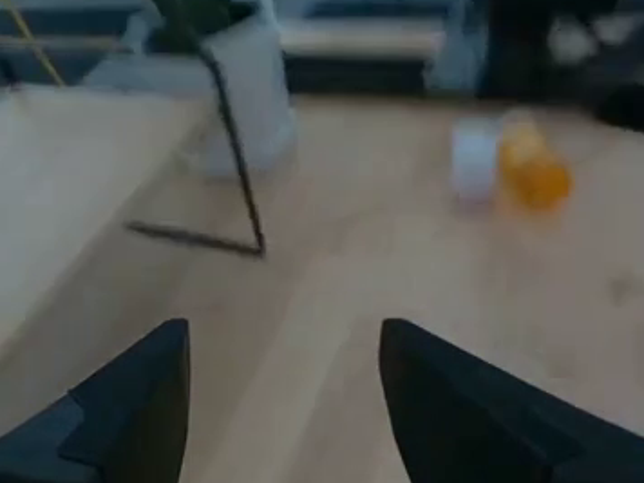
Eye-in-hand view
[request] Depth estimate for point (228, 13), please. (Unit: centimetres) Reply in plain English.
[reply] The depth of point (228, 13) is 51.0 centimetres.
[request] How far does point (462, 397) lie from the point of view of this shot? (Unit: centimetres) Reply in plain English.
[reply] Point (462, 397) sits 7.8 centimetres from the camera.
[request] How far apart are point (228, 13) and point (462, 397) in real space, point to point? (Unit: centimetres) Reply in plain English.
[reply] Straight-line distance, point (228, 13) to point (462, 397): 49.5 centimetres.
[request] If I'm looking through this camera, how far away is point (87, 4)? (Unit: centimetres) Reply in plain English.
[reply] Looking through the camera, point (87, 4) is about 335.9 centimetres away.
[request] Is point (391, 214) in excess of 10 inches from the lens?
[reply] Yes.
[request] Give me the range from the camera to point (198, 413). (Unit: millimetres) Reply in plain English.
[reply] Seen from the camera, point (198, 413) lies at a depth of 378 millimetres.
